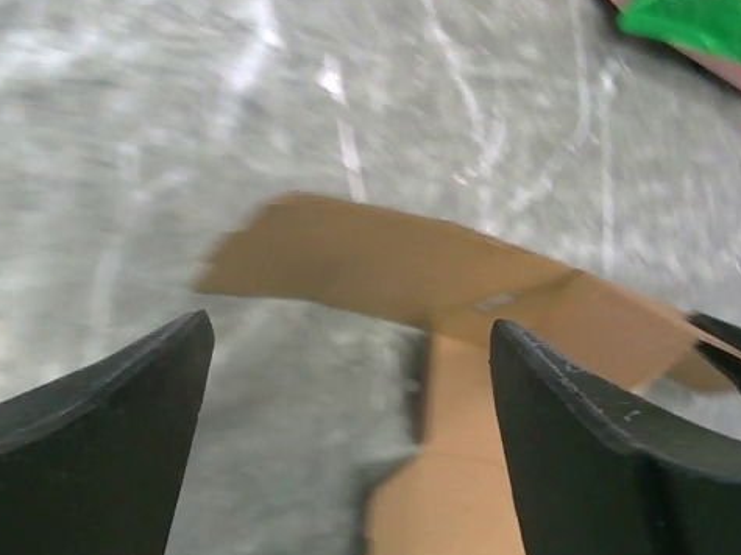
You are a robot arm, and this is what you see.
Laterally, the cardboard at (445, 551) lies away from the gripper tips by 41 millimetres to the right.
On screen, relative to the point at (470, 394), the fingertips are higher.
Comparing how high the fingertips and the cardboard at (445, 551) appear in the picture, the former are higher.
